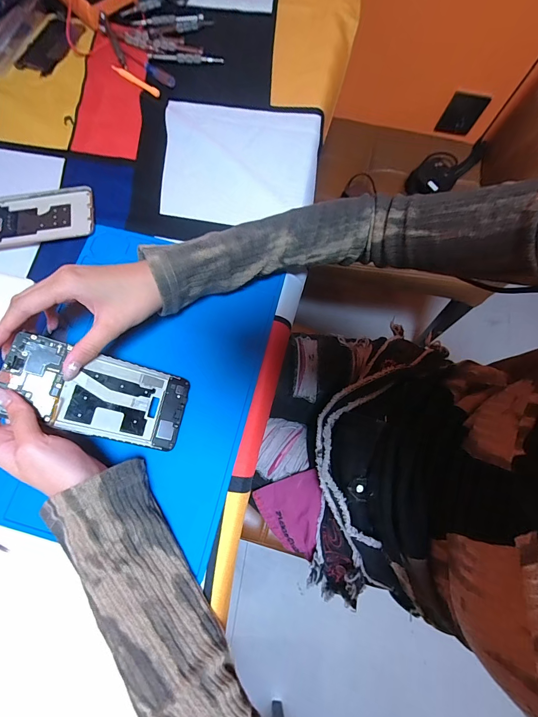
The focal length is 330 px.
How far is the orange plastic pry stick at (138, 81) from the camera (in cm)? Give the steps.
Edge pixels: (111, 66), (160, 96)
Actual size: about 7.6 cm
Size in pixels = sqrt((160 - 111)^2 + (96 - 66)^2) = 57 px
Depth = focal length * actual size / size in pixels = 330 * 7.6 / 57 = 44.0 cm
